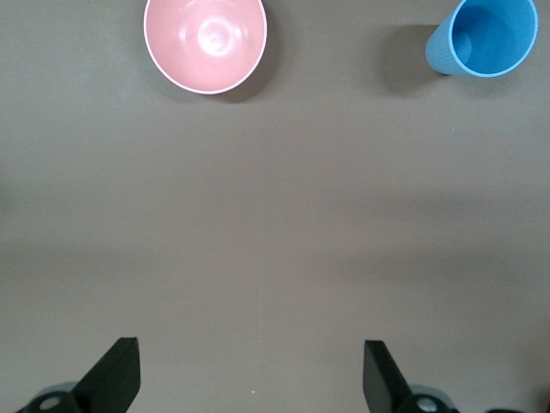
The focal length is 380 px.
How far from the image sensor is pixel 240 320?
1.819 ft

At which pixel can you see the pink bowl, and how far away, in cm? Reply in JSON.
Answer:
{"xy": [206, 32], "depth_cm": 45.7}

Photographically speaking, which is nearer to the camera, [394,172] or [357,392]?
[394,172]

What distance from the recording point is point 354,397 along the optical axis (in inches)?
22.67

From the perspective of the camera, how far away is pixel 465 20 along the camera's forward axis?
1.405 ft

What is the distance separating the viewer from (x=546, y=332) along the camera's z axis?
0.536 meters

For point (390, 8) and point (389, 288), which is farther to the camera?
point (389, 288)

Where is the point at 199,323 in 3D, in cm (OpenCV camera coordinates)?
(-11.0, 17.2, 55.9)

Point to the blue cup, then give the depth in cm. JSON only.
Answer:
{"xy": [486, 34], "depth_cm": 42.2}

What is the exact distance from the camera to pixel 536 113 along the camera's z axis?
470 millimetres

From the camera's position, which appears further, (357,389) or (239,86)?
(357,389)

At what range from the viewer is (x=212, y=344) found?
566mm

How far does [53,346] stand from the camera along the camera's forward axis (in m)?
0.579

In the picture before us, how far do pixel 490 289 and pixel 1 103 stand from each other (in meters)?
0.705

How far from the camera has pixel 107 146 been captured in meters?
0.505

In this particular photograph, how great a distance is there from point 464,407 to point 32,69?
774mm

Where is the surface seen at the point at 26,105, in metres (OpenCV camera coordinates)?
(-0.324, -0.131, 0.498)

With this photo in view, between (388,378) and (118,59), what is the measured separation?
19.37 inches

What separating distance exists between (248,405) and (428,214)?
0.396 m
